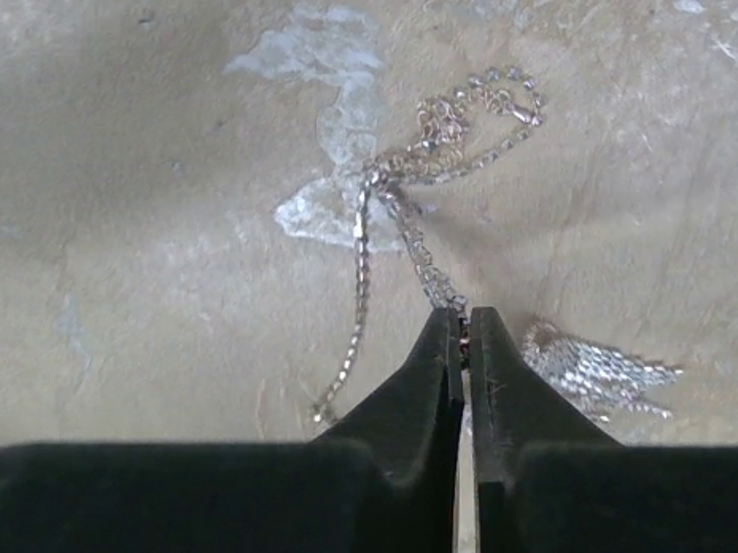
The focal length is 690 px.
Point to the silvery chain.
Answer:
(411, 226)

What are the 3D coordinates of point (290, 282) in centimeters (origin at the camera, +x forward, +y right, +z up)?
(17.8, -1.9, -0.1)

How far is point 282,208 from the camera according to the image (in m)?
0.167

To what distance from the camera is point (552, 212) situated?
159mm

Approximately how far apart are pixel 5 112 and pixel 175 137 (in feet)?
0.120

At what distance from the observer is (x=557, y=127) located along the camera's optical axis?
5.85 inches

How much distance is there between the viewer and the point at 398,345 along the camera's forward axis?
0.185m

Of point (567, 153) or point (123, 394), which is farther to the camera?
point (123, 394)

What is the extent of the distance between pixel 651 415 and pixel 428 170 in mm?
97

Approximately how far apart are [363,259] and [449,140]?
3.7cm

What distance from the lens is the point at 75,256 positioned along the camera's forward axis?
0.181 meters

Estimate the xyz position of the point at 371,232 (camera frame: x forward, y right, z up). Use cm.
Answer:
(16.8, 0.1, 1.1)

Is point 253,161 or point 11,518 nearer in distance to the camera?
point 11,518

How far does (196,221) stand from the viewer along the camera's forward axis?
0.172 meters

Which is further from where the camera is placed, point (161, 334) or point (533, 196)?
point (161, 334)

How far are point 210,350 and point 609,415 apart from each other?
0.111 meters

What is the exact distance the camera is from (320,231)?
16.9cm

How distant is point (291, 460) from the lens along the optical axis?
0.115 feet
